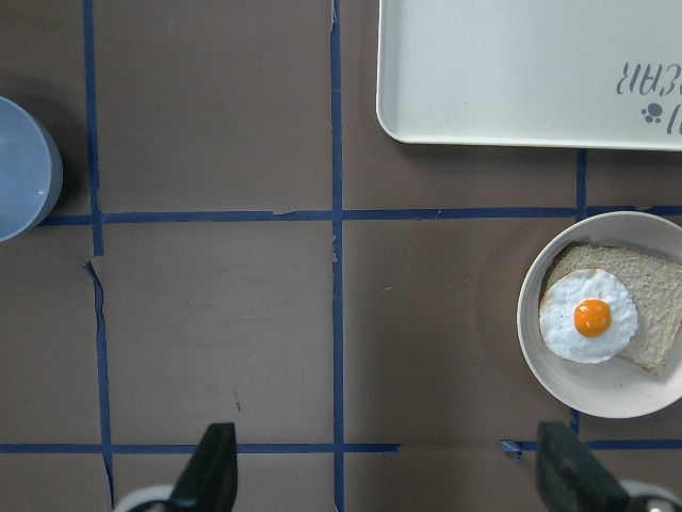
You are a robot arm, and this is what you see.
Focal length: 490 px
Would the hand remain short of the bread following a 60 cm forward move along its axis? (Y/N) Answer: N
Would the hand remain short of the fried egg following a 19 cm forward move along its axis? (Y/N) Answer: Y
How far across, left or right, is the fried egg from the jaws, in cm? Answer: right: 21.6
Do we move right or left to line up with the bread? Answer: right
